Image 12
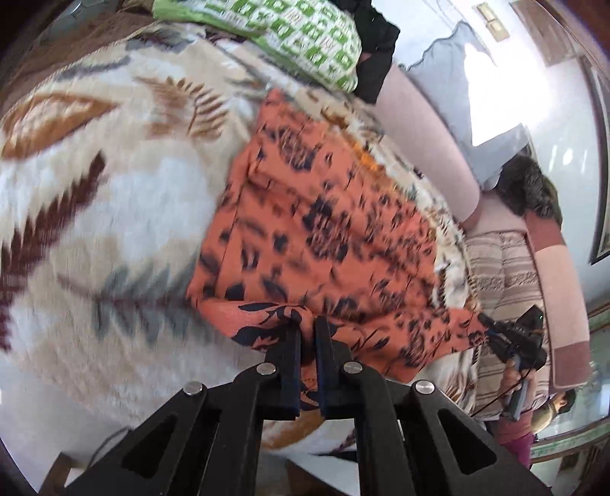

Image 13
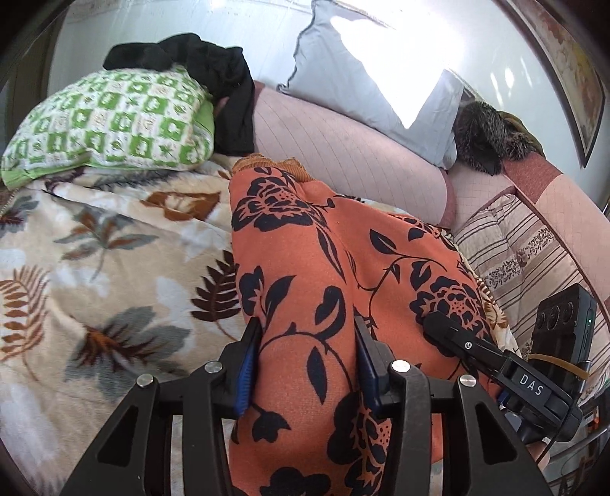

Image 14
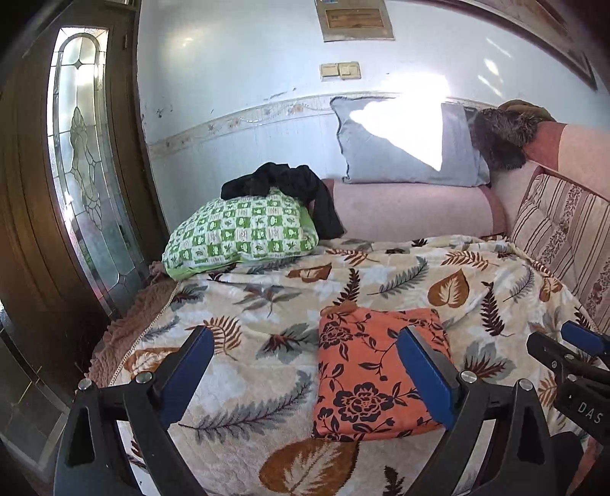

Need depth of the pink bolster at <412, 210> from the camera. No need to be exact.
0.74 m.
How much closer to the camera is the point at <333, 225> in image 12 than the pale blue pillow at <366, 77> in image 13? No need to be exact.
0.21 m.
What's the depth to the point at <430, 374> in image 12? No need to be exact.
0.36 m.
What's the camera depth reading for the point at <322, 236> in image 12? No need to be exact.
0.26 m.
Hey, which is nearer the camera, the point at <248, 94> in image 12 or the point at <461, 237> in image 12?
The point at <248, 94> in image 12.
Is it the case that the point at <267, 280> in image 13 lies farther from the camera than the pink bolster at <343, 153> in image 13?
No.
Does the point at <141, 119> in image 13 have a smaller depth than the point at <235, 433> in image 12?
No.
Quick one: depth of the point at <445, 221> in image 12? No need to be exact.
0.73 m.
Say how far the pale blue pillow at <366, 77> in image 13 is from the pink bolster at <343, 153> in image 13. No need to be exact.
0.27 m.
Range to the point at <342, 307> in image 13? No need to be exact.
0.11 m.
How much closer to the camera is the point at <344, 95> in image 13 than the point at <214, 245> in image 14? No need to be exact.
0.16 m.
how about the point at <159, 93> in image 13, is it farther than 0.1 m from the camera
Yes.
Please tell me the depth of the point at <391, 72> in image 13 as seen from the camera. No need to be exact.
0.48 m.
